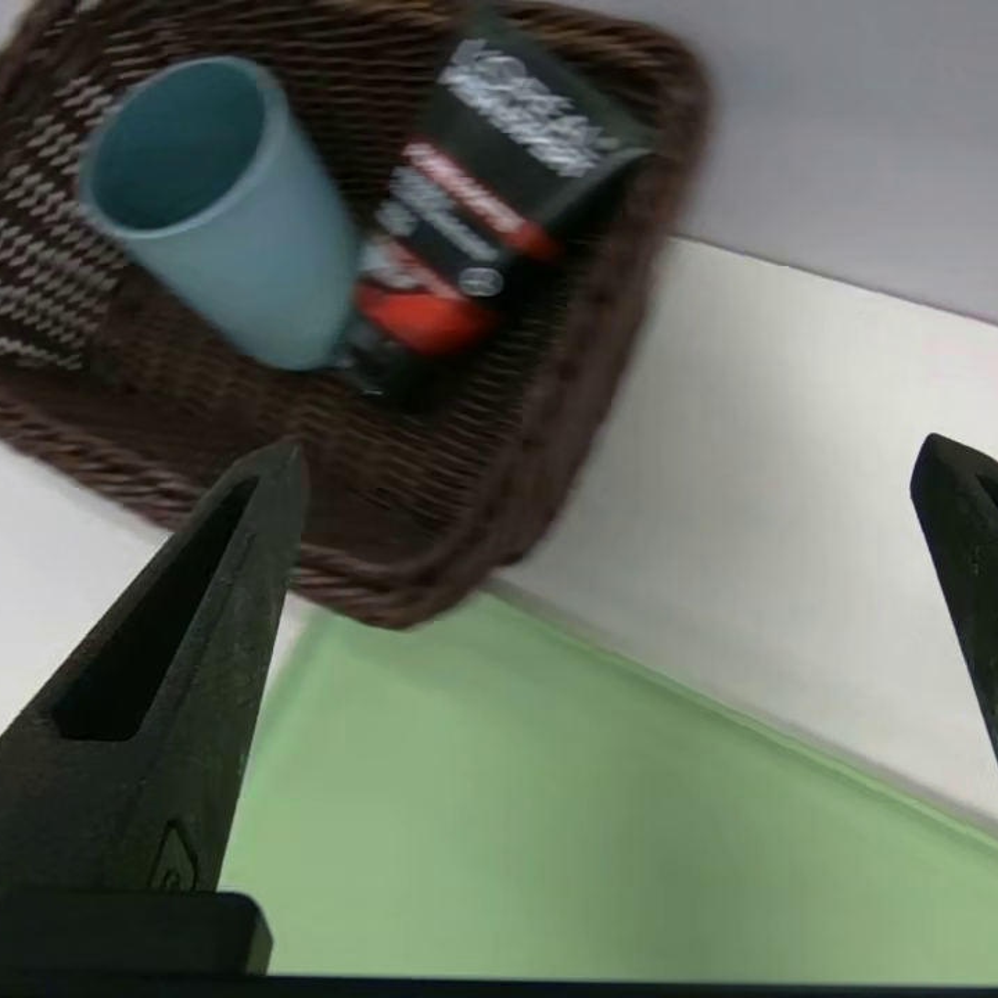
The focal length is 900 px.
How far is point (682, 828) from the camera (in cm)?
28.8
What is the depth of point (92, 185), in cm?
30.0
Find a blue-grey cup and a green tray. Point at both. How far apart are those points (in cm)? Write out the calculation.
Blue-grey cup: pixel (225, 208), depth ≈ 28.6 cm
Green tray: pixel (606, 832), depth ≈ 29.3 cm
Gap across the image ≈ 23.6 cm
Depth gap = 29.3 − 28.6 = 0.7 cm
Straight-line distance = √(gap across the image² + depth gap²) = √(23.6² + 0.7²) = 23.6 cm
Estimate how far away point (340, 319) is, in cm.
34.9
